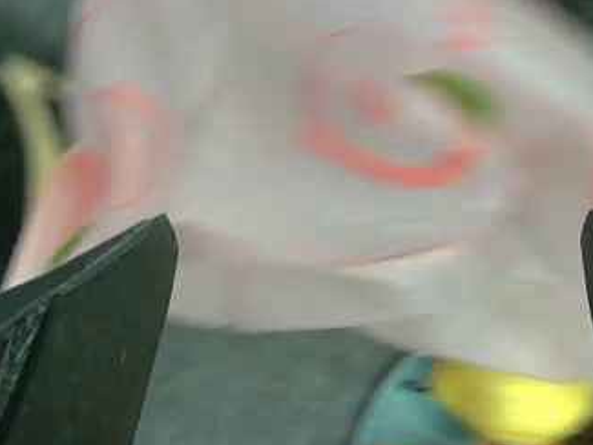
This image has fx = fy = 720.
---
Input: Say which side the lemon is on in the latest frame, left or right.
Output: right
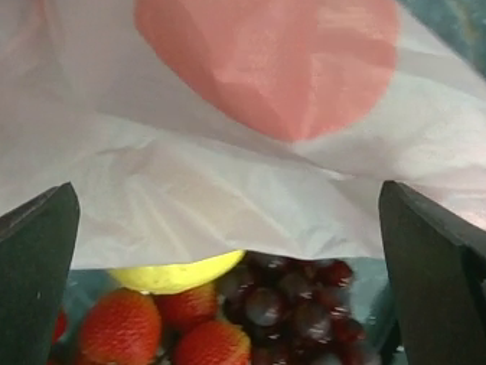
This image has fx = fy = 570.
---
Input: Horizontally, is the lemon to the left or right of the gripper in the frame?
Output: left
